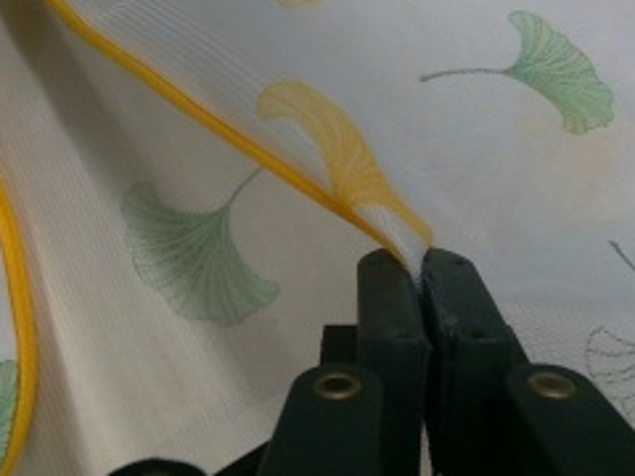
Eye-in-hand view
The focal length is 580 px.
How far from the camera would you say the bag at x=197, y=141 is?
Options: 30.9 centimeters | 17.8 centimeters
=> 17.8 centimeters
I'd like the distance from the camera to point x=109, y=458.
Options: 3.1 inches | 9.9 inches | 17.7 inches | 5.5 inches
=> 5.5 inches
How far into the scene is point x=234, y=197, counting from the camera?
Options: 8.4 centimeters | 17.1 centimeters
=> 17.1 centimeters
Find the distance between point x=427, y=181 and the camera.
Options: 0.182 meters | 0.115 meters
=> 0.182 meters
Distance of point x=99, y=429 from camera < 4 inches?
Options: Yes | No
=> No
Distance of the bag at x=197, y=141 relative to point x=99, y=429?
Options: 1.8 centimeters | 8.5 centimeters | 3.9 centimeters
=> 8.5 centimeters
